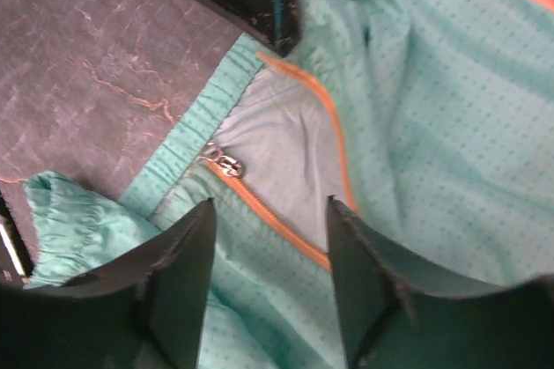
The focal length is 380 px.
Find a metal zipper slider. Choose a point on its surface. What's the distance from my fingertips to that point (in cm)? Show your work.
Where the fingertips would meet: pixel (270, 208), depth ≈ 15.0 cm
Metal zipper slider: pixel (212, 154), depth ≈ 20.8 cm
Ahead = object depth - fingertip depth = 20.8 - 15.0 = 5.8 cm
Right of the fingertips ≈ -3.2 cm
Down from the fingertips ≈ -2.3 cm
Straight-line distance = sqrt(ahead^2 + right^2 + down^2) = sqrt(5.8^2 + (-3.2)^2 + (-2.3)^2) = 7.0 cm
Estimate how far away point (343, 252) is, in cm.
11.0
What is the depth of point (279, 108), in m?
0.21
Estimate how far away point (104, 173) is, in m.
0.22
